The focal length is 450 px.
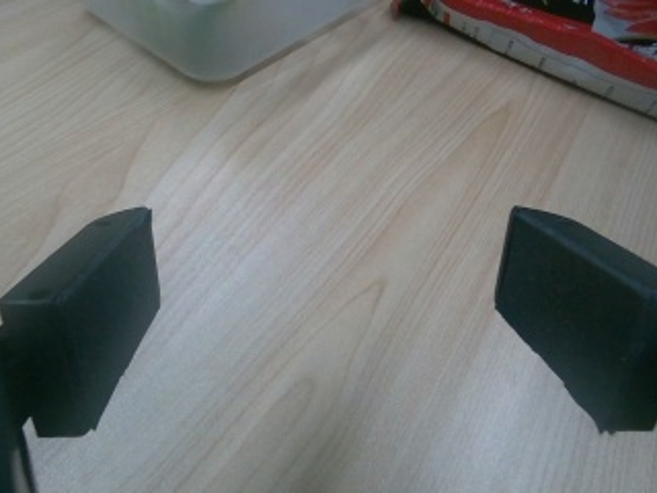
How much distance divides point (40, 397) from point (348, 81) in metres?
0.228

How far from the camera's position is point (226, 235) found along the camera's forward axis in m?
0.181

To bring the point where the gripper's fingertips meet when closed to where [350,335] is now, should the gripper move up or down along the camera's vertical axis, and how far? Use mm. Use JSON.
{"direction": "down", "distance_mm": 37}

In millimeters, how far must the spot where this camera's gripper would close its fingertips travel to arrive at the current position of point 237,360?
68

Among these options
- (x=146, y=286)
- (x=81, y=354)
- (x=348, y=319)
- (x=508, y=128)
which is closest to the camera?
(x=81, y=354)

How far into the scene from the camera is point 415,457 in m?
0.141

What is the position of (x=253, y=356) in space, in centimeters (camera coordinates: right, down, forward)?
(-2.6, 3.8, 15.3)

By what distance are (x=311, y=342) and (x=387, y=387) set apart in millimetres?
30

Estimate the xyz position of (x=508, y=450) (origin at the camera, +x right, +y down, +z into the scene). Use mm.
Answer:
(57, 65, 146)

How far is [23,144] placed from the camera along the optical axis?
197 mm

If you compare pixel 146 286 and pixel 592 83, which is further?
pixel 592 83

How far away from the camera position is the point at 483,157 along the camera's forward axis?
0.229 meters

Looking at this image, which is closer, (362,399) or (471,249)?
(362,399)

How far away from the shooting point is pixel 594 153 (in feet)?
0.792

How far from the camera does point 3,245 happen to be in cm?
16.5

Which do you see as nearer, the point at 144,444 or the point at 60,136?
the point at 144,444

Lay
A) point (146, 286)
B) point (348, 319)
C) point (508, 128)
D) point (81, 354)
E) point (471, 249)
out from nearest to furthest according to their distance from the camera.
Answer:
point (81, 354) → point (146, 286) → point (348, 319) → point (471, 249) → point (508, 128)

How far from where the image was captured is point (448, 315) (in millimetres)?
173

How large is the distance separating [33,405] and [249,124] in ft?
0.584

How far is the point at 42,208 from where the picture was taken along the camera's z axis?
17.7 cm

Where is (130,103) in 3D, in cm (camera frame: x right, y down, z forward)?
(-10.2, -7.3, 22.3)

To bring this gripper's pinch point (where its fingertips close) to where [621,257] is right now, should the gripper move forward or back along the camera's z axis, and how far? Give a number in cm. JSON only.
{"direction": "back", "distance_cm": 2.9}

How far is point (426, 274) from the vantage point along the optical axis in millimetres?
182

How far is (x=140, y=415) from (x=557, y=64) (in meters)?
0.279

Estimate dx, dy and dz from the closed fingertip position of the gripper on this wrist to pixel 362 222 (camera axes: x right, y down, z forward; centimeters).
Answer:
(1.7, -0.6, 8.6)

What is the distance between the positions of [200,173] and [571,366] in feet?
0.540

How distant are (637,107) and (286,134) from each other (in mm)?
203
